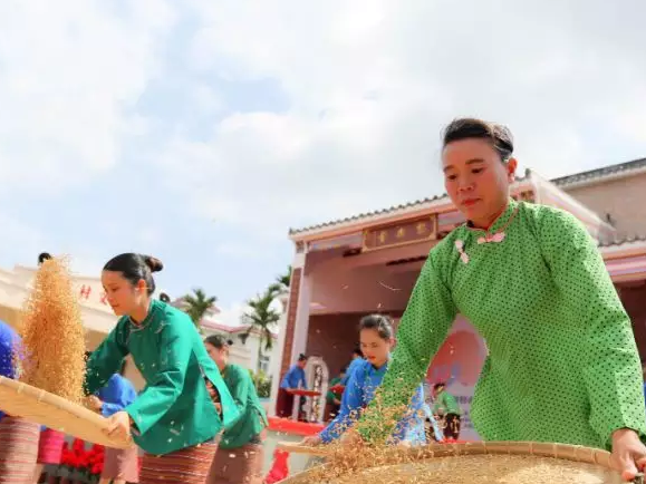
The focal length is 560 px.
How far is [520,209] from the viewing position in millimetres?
1786

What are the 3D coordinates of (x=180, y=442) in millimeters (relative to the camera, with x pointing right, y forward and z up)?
(-628, 2381, -881)

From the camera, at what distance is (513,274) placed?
167cm

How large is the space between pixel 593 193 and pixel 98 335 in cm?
1511

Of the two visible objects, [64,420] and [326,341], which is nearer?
[64,420]

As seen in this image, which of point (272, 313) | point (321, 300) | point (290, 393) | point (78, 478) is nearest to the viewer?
point (78, 478)

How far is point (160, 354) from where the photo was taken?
8.09ft

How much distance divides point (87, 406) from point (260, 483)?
2.79m

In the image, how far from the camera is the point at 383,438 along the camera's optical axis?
158 centimetres

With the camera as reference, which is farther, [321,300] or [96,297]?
[96,297]

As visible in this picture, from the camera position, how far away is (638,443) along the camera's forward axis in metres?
1.23

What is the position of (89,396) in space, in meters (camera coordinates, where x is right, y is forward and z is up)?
(-1.10, 2.57, -0.73)

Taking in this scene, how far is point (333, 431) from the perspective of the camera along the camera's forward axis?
242cm

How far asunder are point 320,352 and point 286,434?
29.6 feet

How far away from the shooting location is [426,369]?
1.91 m

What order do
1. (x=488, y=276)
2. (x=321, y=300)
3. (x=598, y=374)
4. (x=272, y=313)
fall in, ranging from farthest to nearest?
(x=272, y=313) > (x=321, y=300) > (x=488, y=276) > (x=598, y=374)

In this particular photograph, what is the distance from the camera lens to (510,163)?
1.82 metres

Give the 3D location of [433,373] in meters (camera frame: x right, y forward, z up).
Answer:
(2.45, 12.33, -2.94)

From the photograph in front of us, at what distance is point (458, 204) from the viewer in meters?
1.77

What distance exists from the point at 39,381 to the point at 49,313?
397 mm

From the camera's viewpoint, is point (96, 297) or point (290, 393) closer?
point (290, 393)

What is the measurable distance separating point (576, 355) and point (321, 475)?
77 cm

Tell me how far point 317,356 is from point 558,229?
14.7 meters
